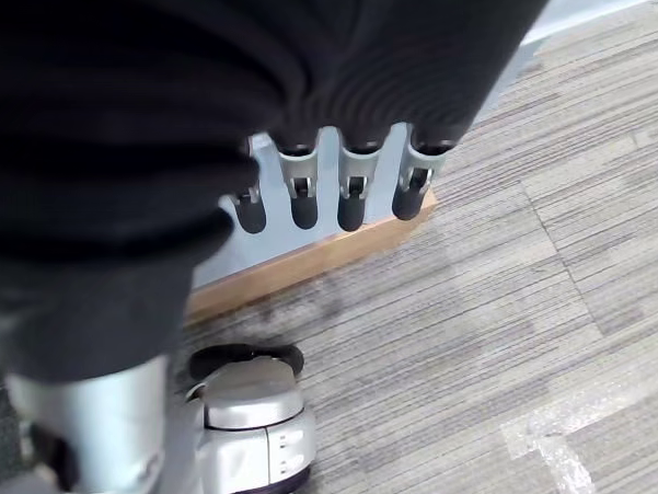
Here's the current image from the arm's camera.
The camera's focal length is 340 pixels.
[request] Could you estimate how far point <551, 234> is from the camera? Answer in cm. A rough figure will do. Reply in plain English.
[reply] Point <551, 234> appears at a camera distance of 66cm.
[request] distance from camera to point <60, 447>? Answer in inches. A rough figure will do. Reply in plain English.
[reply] The distance from the camera to point <60, 447> is 4in.
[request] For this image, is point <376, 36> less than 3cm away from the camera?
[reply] no
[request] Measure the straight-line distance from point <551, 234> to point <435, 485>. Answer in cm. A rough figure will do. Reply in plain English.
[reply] A straight line from point <551, 234> to point <435, 485> would be 48cm long.
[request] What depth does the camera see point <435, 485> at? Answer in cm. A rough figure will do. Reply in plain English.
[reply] The camera sees point <435, 485> at a depth of 56cm.
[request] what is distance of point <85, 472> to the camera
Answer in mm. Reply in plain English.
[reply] The distance between the lens and point <85, 472> is 105mm.
